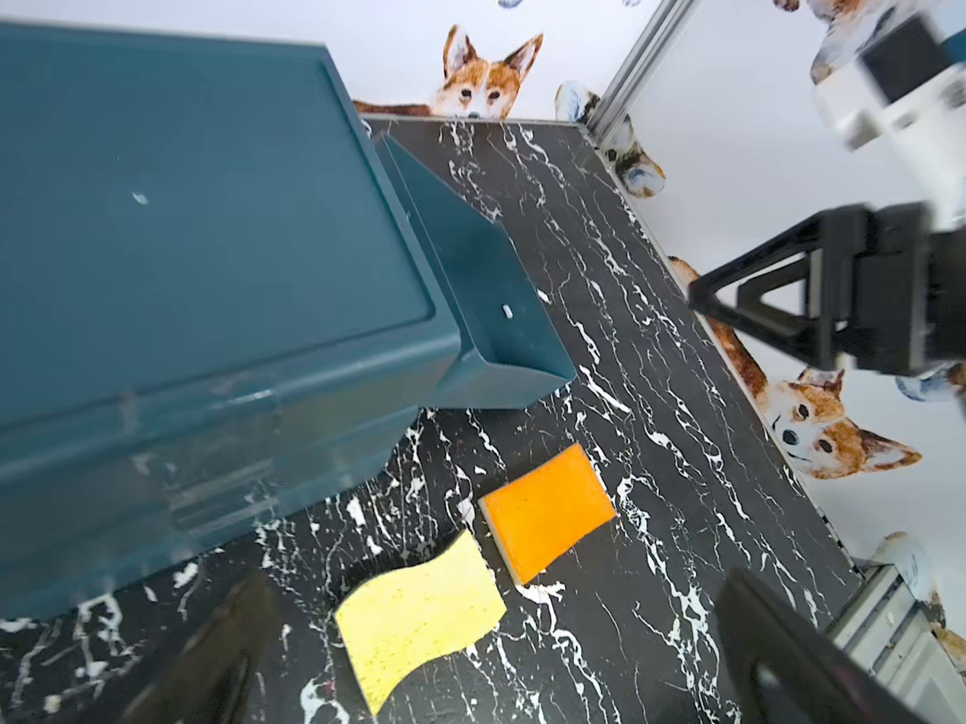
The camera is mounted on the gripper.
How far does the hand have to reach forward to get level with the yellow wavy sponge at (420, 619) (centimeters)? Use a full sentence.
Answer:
Measured along the approach axis, the fingertips are short of the yellow wavy sponge at (420, 619) by 14.2 cm.
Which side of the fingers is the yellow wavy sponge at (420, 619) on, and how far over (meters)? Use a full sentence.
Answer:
In the left-right direction, the yellow wavy sponge at (420, 619) is displaced from the claw by 0.054 m to the left.
